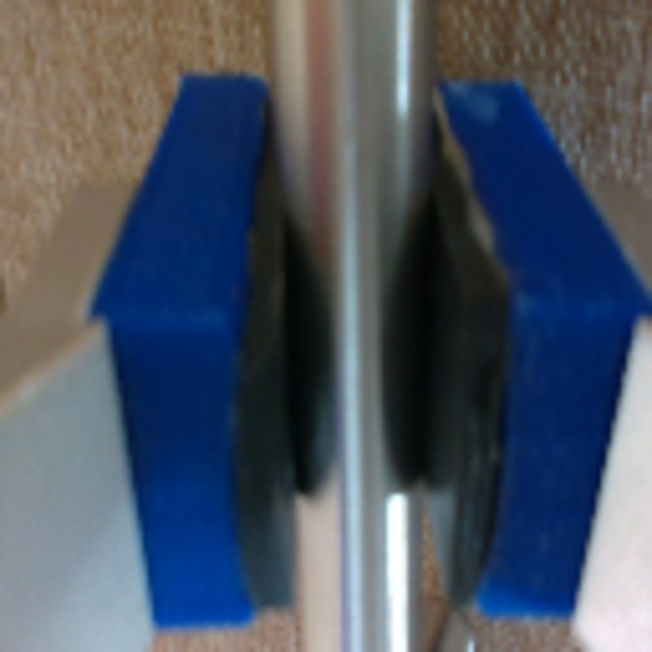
point <598, 99> depth from viewpoint ... 21.7 centimeters
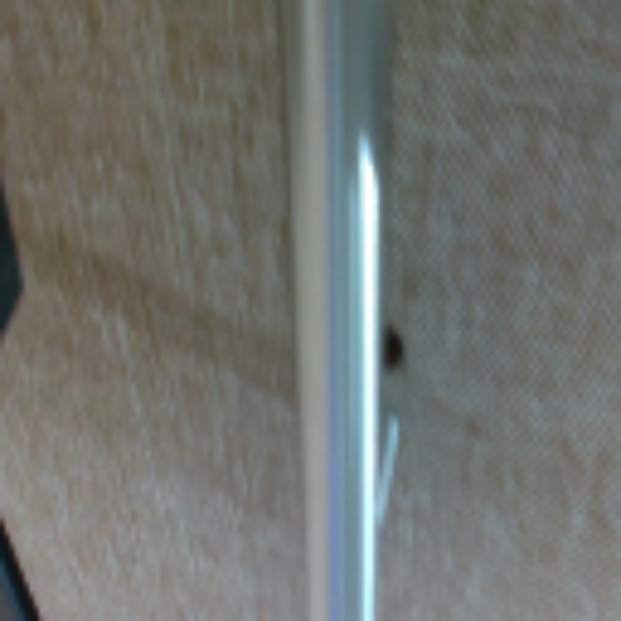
point <477, 94> depth from viewpoint ... 7.9 centimeters
